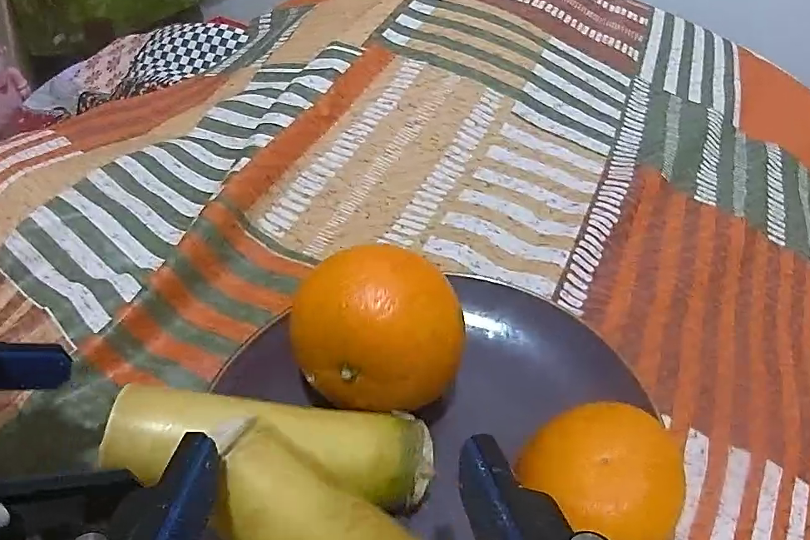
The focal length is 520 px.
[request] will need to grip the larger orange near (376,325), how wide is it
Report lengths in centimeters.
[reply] About 6 centimeters.
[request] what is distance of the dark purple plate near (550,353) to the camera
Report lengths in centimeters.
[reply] About 21 centimeters.
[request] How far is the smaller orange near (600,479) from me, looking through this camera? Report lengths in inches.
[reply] About 6 inches.
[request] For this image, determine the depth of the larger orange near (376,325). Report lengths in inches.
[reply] About 7 inches.
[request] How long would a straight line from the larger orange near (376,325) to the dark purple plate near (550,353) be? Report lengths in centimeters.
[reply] About 10 centimeters.
